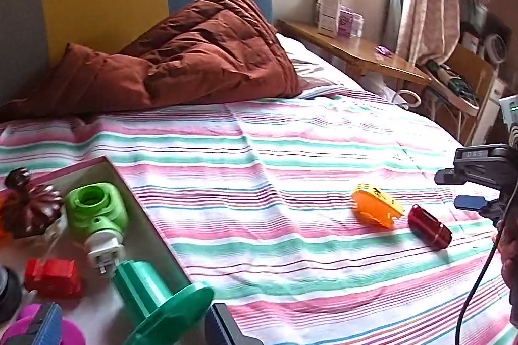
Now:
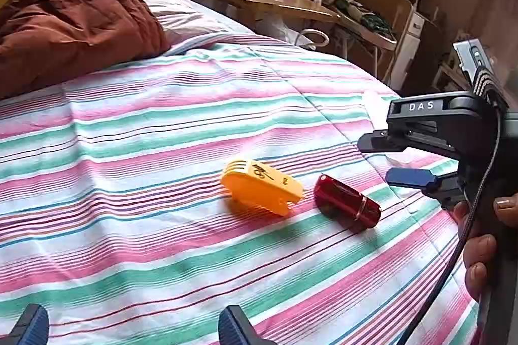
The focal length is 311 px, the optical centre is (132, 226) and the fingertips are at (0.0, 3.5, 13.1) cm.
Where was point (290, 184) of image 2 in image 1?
[396, 204]
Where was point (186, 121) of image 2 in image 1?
[322, 152]
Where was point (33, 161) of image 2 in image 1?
[216, 156]
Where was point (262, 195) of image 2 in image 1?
[376, 210]
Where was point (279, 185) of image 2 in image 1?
[389, 203]
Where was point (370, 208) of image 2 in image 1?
[444, 232]
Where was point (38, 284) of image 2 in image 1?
[235, 237]
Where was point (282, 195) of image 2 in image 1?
[390, 211]
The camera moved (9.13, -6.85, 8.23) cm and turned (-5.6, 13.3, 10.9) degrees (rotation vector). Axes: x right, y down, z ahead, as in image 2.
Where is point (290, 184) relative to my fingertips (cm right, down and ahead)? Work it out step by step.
Match in image 1: (396, 204)
Lens distortion: too large to triangulate
Estimated depth ≈ 22.8 cm
Right of the camera ≈ 12.9 cm
Down from the camera ≈ -3.4 cm
From the fingertips = (right, down, depth) − fingertips = (12.9, -3.4, 22.8) − (0.0, 3.5, 13.1) = (12.9, -6.9, 9.7) cm
Would closing now pinch that exact spot? no
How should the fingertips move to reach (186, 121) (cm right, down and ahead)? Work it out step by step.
Match in image 1: (322, 152)
Lens distortion: too large to triangulate
Estimated depth ≈ 32.0 cm
Right of the camera ≈ 5.8 cm
Down from the camera ≈ -11.4 cm
From the fingertips = (right, down, depth) − fingertips = (5.8, -11.4, 32.0) − (0.0, 3.5, 13.1) = (5.8, -14.9, 18.9) cm
Would closing now pinch that exact spot? no
